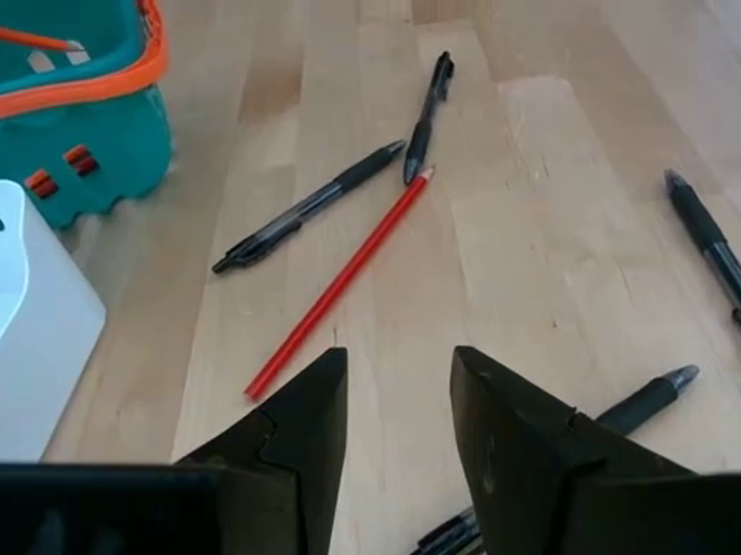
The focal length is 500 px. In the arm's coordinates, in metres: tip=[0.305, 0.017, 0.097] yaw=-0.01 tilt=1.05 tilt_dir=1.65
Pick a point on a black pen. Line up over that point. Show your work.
Black pen: at (307, 207)
Going straight down, the gripper lands at: (428, 511)
Error right in the picture ~ -0.055 m
Error up in the picture ~ 0.168 m
Picture right, in the arm's axes = (cos(yaw), sin(yaw)) = (cos(-0.01), sin(-0.01)) = (1.000, -0.010)
Picture up, in the arm's axes = (-sin(yaw), cos(yaw)) = (0.010, 1.000)
Move = error right * picture right + error up * picture up = -0.055 * (1.000, -0.010) + 0.168 * (0.010, 1.000) = (-0.053, 0.169) m
New position = tip + move = (0.305, 0.017) + (-0.053, 0.169) = (0.252, 0.186) m
Distance to move = sqrt((-0.053)**2 + 0.169**2) = 0.177 m
Lined up to begin with (within 0.02 m)? 0.177 >= 0.02, so no
